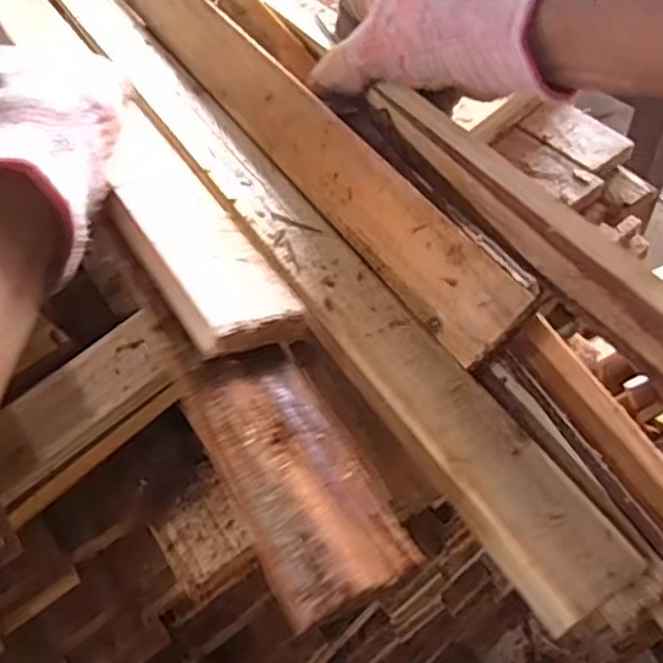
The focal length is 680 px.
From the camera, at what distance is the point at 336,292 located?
0.989ft

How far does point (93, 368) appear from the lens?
34.5cm

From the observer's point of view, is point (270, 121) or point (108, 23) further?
point (108, 23)

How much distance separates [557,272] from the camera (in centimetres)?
27.4

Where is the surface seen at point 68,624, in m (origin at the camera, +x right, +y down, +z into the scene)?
(-0.138, 0.154, 0.378)

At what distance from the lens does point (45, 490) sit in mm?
321

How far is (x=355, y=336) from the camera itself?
0.930 ft

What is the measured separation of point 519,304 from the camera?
27.5cm

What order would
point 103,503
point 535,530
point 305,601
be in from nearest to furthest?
point 305,601
point 535,530
point 103,503

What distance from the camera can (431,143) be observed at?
0.332 metres

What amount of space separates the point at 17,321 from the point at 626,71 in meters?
0.272

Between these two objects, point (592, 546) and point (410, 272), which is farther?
point (410, 272)

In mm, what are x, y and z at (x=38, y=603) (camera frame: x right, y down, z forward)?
(-141, 131, 345)

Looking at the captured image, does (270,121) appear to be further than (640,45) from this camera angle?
Yes

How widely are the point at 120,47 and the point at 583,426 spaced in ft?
1.160

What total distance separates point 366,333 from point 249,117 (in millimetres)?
171

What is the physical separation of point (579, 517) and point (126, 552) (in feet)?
0.843

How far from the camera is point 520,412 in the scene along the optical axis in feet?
0.917

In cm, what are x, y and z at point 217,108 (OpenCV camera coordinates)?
(-6.7, -13.2, 39.8)

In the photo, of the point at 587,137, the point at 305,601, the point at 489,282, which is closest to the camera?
the point at 305,601

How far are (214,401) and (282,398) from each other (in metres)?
0.025

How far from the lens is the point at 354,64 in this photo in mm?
354
